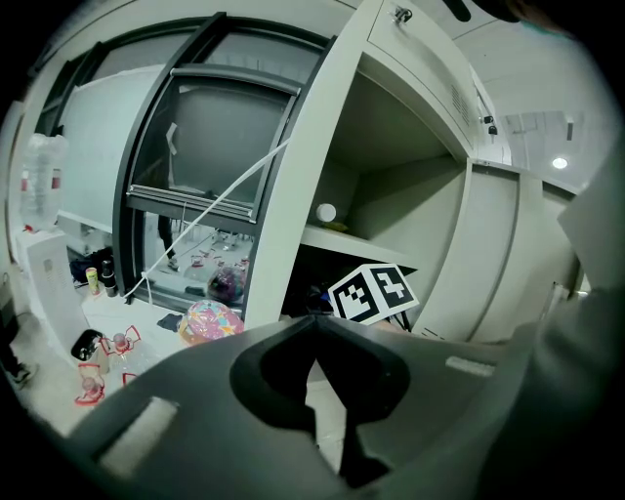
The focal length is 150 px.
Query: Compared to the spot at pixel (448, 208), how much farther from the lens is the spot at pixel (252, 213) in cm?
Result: 50.4
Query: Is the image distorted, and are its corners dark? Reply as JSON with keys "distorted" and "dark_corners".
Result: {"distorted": true, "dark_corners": true}
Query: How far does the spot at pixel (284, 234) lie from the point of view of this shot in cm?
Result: 10.5
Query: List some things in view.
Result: Cabinet, window, water jugs, marker cube, gripper
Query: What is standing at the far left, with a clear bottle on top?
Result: A water dispenser
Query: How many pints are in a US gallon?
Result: There are 8 pints in a US gallon.
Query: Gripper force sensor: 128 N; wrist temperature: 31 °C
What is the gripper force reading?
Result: 128 N
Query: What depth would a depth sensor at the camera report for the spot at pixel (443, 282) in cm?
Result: 19.6
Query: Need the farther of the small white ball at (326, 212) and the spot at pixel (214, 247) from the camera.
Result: spot at pixel (214, 247)
